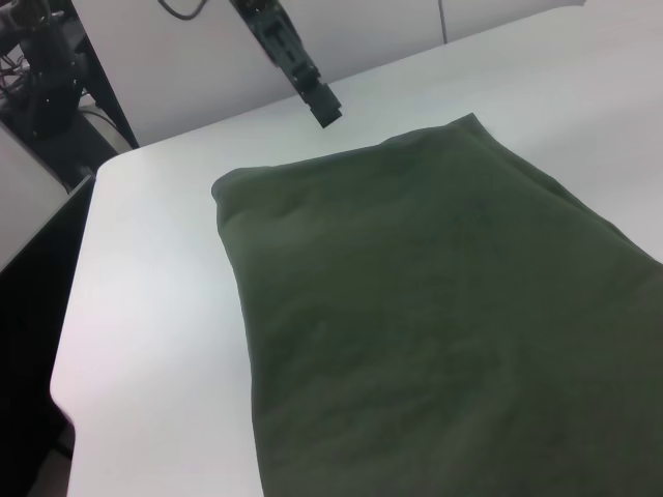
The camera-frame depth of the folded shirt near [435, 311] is 36.2 cm.
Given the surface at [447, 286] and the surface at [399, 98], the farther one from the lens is the surface at [399, 98].
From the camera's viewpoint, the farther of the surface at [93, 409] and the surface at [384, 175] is the surface at [384, 175].
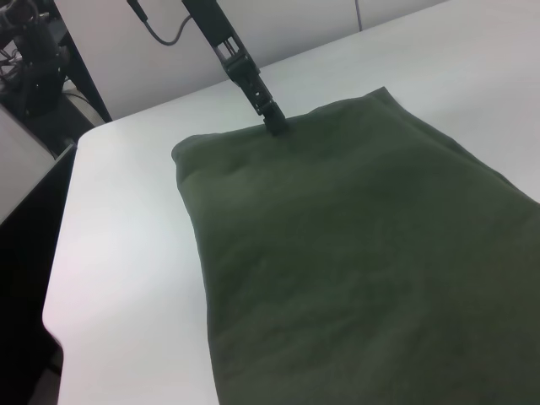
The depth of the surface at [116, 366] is 34.3 cm.
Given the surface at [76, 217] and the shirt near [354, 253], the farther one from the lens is the surface at [76, 217].
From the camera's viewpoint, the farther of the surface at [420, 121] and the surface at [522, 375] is the surface at [420, 121].
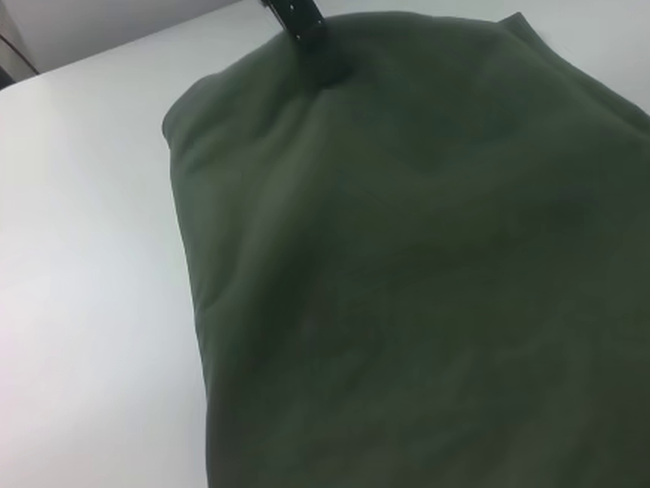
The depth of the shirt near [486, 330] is 34.5 cm.
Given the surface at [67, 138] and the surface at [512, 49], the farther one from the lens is the surface at [67, 138].
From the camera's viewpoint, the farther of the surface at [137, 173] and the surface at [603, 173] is the surface at [137, 173].
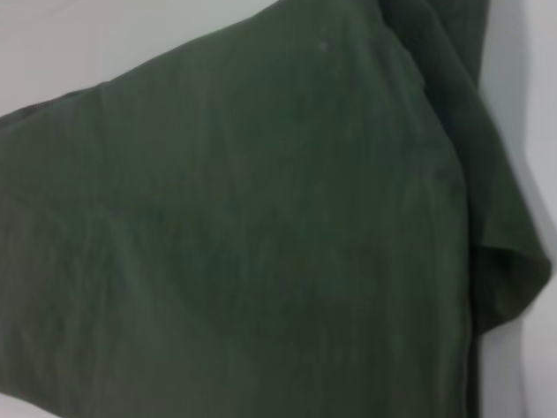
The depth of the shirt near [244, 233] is 30.0 cm.
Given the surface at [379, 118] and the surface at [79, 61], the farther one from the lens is the surface at [79, 61].
